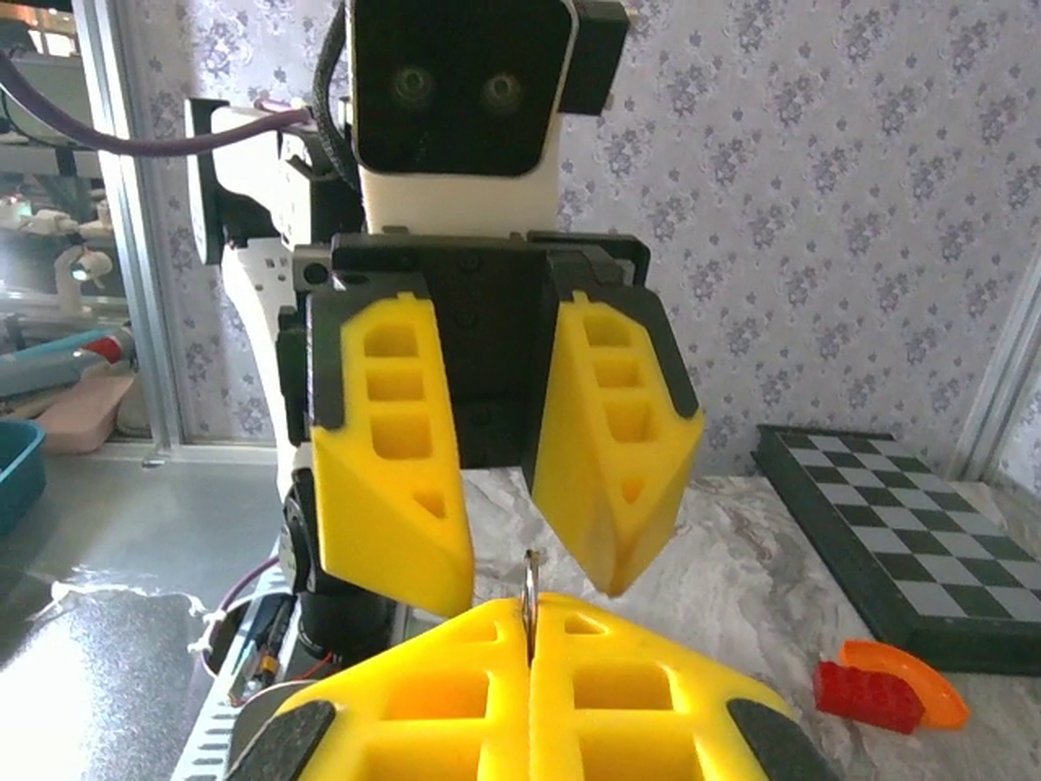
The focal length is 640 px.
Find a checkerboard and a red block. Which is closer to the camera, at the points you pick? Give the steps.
Checkerboard: pixel (937, 581), depth ~ 54.3 cm
Red block: pixel (872, 698), depth ~ 45.4 cm
Compare the depths: 45.4 < 54.3
Closer to the camera: red block
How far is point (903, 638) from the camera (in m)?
0.501
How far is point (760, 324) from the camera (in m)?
0.757
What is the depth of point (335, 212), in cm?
26.6
